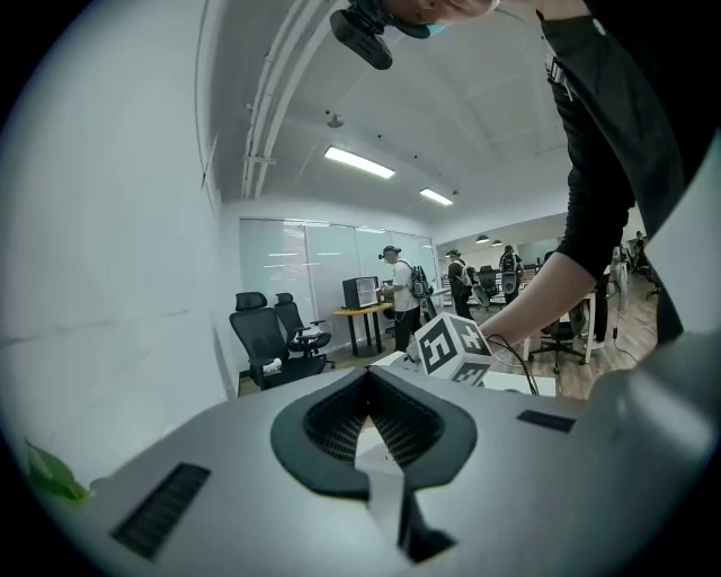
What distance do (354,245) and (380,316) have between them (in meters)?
1.597

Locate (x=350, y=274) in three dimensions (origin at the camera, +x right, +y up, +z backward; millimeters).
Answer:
(-236, 205, -3297)

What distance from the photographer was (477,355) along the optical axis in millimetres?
153

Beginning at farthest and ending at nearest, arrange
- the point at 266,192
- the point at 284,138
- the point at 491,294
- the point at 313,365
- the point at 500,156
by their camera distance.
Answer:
the point at 491,294 > the point at 500,156 > the point at 266,192 > the point at 284,138 > the point at 313,365

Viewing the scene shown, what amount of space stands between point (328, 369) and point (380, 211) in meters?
3.590

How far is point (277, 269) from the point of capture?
8.124 feet

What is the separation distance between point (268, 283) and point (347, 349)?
1728 mm

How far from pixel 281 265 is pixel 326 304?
1.008 metres

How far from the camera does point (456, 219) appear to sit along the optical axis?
4589 millimetres

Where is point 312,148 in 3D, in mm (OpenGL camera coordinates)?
(-671, 1823, -1855)

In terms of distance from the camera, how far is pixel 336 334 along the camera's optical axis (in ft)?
9.749

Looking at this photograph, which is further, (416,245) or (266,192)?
(416,245)

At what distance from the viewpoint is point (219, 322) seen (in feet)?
4.768

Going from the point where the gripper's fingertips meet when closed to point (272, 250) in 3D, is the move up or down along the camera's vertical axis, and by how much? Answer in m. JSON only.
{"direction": "up", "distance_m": 0.586}

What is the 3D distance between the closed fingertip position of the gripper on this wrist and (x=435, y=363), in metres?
0.109

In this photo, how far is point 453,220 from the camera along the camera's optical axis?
4667 mm

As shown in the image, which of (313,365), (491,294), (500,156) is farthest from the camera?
(491,294)

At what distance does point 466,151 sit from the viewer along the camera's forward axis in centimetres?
277.3

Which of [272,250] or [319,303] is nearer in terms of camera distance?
[272,250]

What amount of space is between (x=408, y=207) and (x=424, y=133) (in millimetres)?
2367

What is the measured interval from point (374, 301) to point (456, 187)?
14.138ft

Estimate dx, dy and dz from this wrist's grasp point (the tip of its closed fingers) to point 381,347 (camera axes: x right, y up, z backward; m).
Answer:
(0.293, -0.980, -2.570)

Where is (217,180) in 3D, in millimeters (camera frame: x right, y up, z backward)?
(-1872, 1345, -1587)

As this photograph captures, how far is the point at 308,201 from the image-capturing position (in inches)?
111.88

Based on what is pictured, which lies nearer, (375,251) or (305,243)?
(305,243)

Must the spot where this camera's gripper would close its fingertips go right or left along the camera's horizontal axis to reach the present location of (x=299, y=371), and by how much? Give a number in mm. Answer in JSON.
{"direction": "left", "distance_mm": 556}

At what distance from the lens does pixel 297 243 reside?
8.886ft
